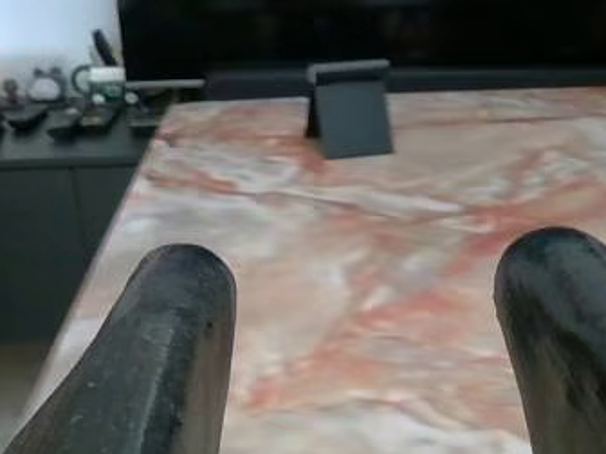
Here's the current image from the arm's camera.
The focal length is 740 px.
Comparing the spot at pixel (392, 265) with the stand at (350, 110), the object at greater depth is the stand at (350, 110).
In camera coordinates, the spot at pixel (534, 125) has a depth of 73.0 centimeters.
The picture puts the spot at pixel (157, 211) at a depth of 53.9 centimeters.
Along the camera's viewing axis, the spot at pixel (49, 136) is 126.2 centimeters out.
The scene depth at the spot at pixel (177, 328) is 7.7 centimeters.
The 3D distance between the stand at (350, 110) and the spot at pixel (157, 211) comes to 20.1 centimeters.
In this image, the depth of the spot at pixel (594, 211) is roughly 51.1 centimeters.
